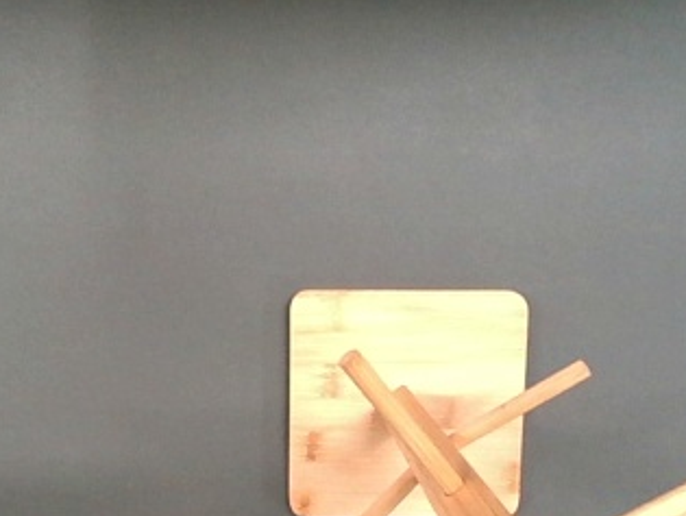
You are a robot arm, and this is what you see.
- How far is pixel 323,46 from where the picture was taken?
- 58.3 cm
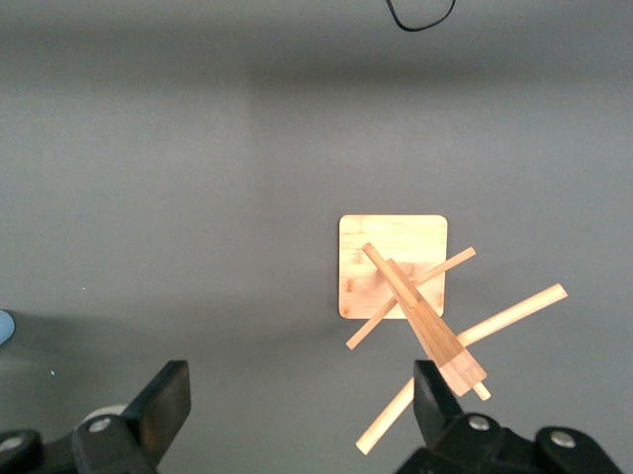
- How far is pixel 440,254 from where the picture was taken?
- 58.0 cm
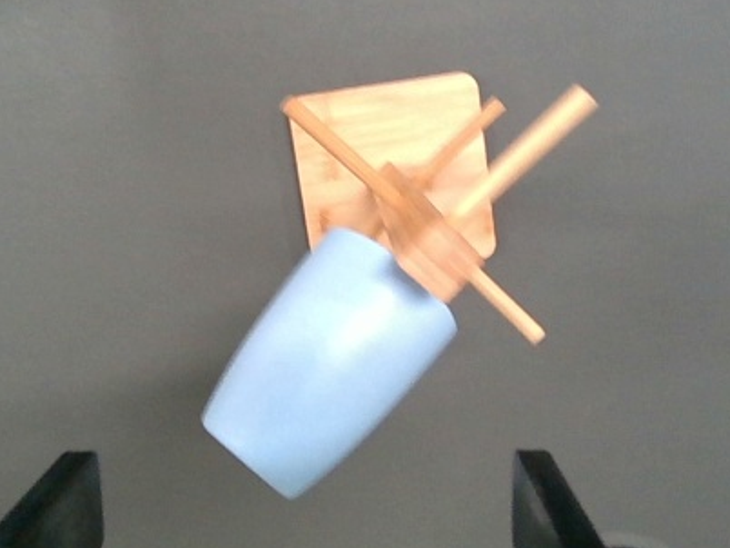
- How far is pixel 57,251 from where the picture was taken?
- 61.5 cm
